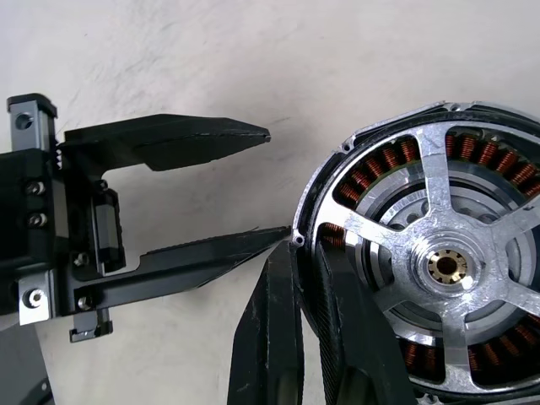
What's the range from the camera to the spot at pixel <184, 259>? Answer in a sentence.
That's 110 mm.
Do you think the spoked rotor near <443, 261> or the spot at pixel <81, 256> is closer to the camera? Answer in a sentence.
The spoked rotor near <443, 261> is closest.
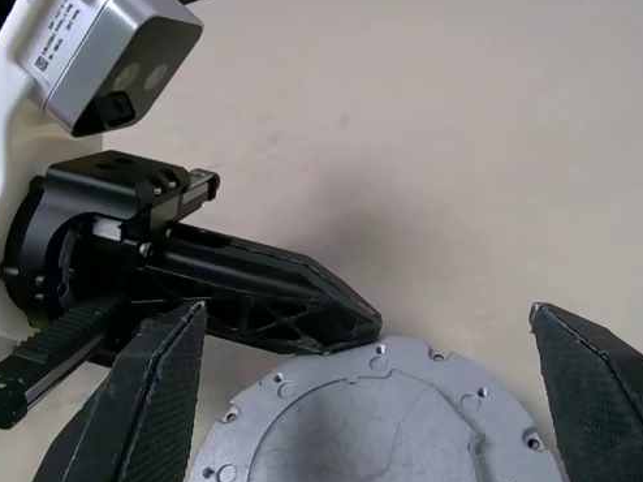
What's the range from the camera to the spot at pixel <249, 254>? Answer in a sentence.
That's 147 mm.
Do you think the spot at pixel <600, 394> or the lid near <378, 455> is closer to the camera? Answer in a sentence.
The spot at pixel <600, 394> is closest.
